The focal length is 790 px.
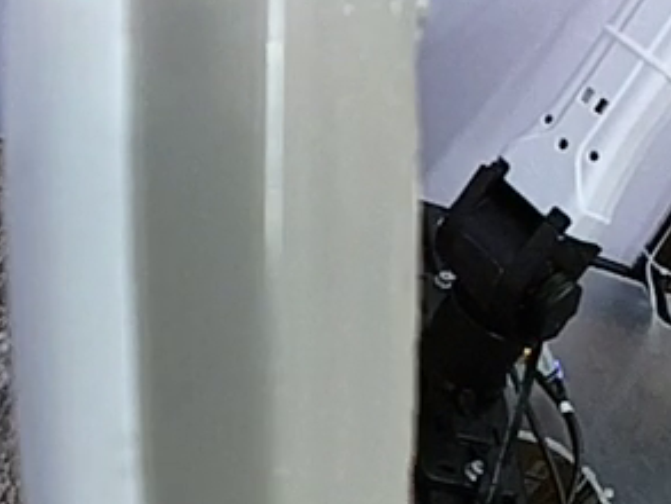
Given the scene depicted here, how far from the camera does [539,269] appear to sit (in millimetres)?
416

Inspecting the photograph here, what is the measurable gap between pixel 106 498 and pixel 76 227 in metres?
0.01

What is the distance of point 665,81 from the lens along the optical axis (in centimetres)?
38.1

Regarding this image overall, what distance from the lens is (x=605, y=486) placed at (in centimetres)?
49.4

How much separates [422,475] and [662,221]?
0.41 meters

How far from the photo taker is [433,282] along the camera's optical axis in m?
0.59

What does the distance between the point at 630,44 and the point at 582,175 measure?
74mm

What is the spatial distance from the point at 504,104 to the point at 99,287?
651mm

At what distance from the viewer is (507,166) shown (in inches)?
16.80

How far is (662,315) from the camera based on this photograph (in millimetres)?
704

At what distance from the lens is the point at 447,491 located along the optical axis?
0.44 metres

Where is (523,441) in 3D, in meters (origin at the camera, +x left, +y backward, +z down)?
(-0.125, -0.497, 0.121)

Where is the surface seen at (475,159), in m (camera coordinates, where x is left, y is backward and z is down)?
(-0.123, -0.684, -0.082)

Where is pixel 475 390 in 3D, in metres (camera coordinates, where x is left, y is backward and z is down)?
(-0.089, -0.488, 0.086)

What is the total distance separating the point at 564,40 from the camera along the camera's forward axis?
0.62m

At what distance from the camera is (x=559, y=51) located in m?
0.62
